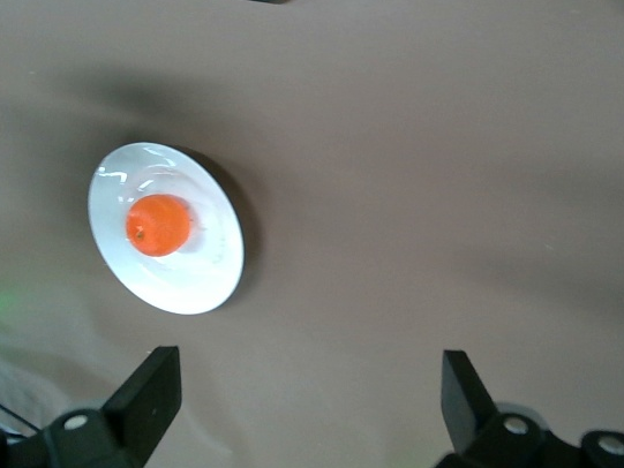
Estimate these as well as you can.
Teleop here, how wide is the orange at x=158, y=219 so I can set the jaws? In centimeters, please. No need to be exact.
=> 7 cm
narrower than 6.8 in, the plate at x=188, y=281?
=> No
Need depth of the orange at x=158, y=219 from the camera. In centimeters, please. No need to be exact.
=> 51 cm
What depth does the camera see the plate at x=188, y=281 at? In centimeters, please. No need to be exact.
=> 58 cm
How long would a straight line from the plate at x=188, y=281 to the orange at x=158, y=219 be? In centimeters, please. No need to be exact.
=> 11 cm
